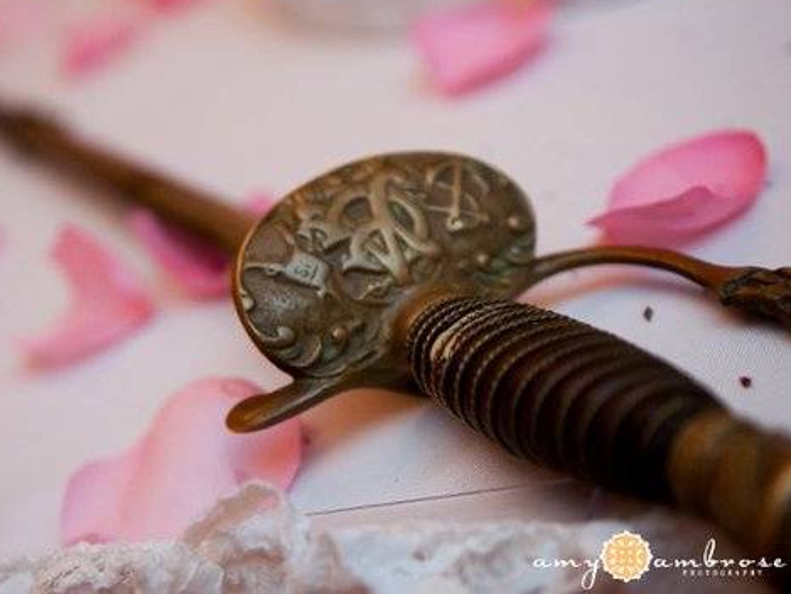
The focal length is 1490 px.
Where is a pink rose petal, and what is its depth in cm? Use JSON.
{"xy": [177, 468], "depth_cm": 36.9}
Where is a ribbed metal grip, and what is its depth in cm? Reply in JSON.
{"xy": [554, 390], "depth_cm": 30.6}
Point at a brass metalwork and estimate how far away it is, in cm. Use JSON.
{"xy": [405, 259], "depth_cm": 35.6}
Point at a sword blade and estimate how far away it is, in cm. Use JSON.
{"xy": [75, 154], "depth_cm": 54.9}
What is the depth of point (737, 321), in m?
0.345
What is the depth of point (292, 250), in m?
0.354
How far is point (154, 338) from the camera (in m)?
0.440
